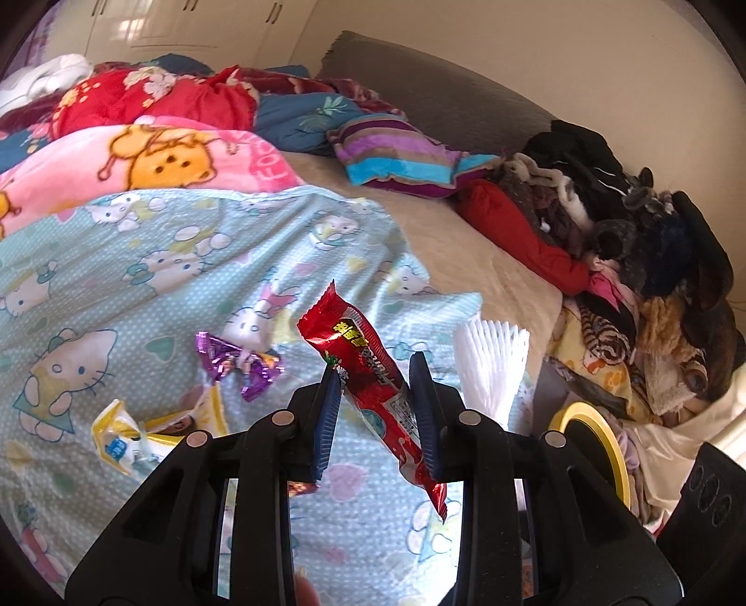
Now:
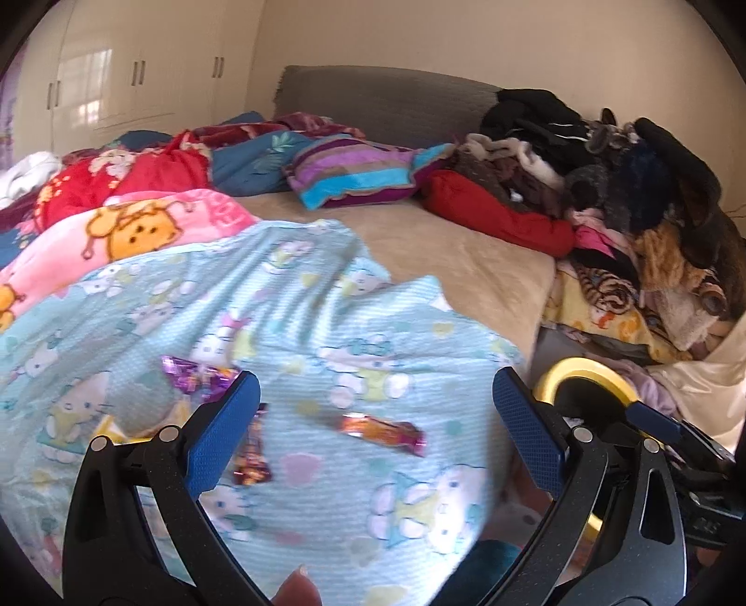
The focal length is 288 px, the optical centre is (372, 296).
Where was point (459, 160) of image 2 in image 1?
[504, 176]
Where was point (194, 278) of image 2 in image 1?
[227, 231]
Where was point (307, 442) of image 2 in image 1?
[353, 451]
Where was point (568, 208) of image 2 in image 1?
[589, 251]
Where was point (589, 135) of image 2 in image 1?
[628, 191]
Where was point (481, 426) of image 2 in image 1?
hidden
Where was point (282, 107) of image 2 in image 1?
[328, 69]
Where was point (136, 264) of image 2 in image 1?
[159, 198]
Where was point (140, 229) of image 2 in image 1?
[171, 159]
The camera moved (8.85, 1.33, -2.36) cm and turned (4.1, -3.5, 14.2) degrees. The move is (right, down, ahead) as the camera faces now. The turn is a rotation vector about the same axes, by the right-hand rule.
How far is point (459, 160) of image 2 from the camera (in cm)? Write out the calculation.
Match in image 1: (504, 176)
Lens distortion: too large to triangulate
Depth by eye ≈ 80.4 cm
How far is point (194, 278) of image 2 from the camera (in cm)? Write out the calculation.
Match in image 1: (227, 231)
Lens distortion: too large to triangulate
Depth by eye ≈ 37.2 cm
